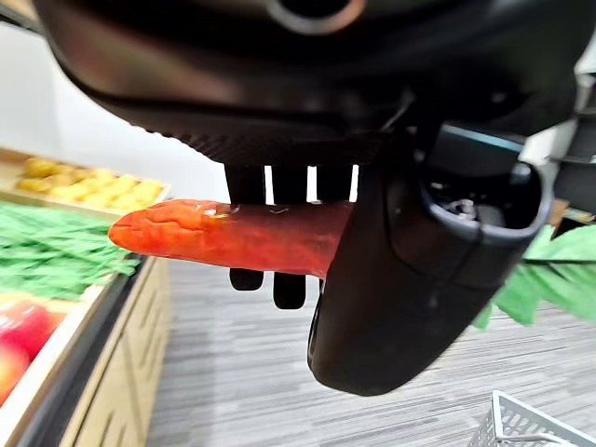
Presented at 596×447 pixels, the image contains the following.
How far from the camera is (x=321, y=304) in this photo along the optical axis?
0.080 metres

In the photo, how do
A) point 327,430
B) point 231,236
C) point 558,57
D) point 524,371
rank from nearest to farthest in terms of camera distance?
point 558,57 → point 231,236 → point 327,430 → point 524,371

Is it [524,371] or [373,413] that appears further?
[524,371]

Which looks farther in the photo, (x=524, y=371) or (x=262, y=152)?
(x=524, y=371)

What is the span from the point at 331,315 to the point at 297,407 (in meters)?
1.053

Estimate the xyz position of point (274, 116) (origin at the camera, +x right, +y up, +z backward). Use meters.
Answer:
(-0.007, 0.021, -0.050)

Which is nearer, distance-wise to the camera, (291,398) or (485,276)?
(485,276)

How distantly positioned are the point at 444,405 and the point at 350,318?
1.250m

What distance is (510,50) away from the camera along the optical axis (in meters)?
0.041

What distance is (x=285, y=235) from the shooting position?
3.88 inches

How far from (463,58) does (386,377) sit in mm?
74

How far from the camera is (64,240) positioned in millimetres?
447

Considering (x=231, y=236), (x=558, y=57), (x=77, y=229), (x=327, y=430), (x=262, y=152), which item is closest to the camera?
(x=558, y=57)

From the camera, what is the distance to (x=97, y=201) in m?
0.644

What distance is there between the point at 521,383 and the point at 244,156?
5.180ft

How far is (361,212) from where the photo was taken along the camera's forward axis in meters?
0.062

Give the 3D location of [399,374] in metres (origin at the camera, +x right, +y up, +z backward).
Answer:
(0.023, -0.037, -0.076)

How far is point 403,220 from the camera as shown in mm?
53

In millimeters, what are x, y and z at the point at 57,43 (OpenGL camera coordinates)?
(-41, 31, -44)

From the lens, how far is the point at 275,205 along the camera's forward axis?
111 mm

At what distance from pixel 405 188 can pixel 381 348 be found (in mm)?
41

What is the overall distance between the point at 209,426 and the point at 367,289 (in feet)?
3.411

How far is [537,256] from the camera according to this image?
0.417ft
